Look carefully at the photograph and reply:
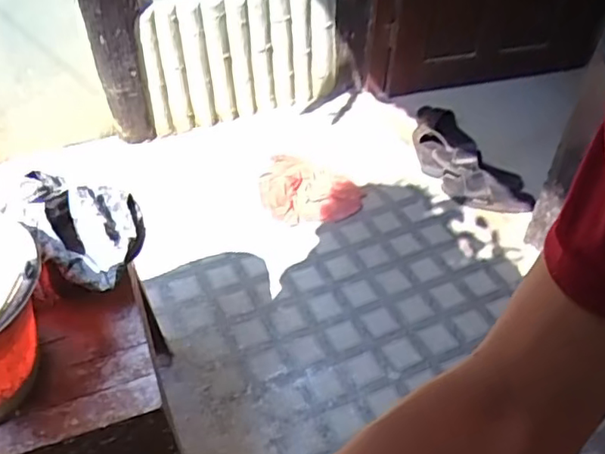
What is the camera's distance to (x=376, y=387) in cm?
136.8

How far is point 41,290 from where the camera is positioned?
88.5 cm

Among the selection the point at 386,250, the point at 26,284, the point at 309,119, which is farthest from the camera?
the point at 309,119

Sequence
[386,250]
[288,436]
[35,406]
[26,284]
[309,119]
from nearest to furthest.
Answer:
[26,284] → [35,406] → [288,436] → [386,250] → [309,119]

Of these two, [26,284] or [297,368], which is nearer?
[26,284]

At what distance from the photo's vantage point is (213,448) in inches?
49.30

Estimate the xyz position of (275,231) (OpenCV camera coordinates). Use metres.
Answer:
(-0.077, 0.014, 1.723)

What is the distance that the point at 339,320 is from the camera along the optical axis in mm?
1498

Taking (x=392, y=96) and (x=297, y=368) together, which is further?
(x=392, y=96)

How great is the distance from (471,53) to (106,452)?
1.88 m

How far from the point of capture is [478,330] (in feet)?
4.86

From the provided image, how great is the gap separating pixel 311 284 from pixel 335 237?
19.3 cm

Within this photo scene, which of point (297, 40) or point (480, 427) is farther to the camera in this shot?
point (297, 40)

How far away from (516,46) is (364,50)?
643 millimetres

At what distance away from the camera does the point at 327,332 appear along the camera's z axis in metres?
1.47

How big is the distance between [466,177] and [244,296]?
0.77 meters

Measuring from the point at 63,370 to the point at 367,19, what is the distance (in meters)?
1.46

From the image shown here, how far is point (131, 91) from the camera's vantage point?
1.78m

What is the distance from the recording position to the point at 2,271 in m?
0.86

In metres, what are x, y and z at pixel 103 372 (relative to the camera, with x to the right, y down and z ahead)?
(-0.278, 0.204, 0.838)

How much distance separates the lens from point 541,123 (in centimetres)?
191.8

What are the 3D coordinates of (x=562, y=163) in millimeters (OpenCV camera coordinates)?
(614, -149, 1443)

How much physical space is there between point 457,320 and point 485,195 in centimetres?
45.7
